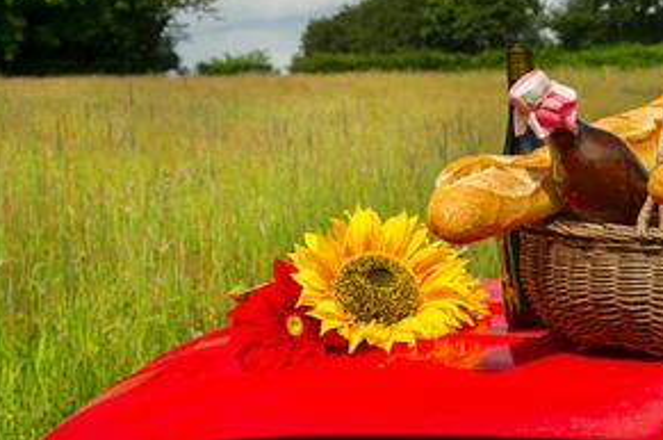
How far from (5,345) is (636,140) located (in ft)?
10.0

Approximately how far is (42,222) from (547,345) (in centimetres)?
441

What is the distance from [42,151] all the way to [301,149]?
183cm

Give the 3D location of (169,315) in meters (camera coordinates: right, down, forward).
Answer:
(-0.68, 0.40, 4.56)

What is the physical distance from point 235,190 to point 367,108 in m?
5.83

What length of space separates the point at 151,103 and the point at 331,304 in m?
10.7

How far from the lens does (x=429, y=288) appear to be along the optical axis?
1667 mm

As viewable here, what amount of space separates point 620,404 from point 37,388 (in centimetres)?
302

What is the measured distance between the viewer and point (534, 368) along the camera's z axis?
146cm

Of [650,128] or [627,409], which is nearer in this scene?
[627,409]

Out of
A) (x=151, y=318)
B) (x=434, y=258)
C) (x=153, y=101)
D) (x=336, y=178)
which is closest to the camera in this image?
(x=434, y=258)

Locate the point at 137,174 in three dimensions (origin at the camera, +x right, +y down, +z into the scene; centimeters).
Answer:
(-118, -28, 653)

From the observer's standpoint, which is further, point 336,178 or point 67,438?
point 336,178

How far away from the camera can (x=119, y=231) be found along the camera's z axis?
5338 mm

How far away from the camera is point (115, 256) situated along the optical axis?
5.22 m

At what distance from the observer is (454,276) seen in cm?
168

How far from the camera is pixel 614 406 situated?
128 centimetres

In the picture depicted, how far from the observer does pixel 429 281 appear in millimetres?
1671

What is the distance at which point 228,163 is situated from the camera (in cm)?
702

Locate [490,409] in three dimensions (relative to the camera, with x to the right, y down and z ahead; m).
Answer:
(0.20, 0.23, 1.34)

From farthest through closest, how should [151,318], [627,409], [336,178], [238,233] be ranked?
[336,178]
[238,233]
[151,318]
[627,409]

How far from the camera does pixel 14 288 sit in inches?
190

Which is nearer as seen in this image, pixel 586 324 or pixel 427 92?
pixel 586 324
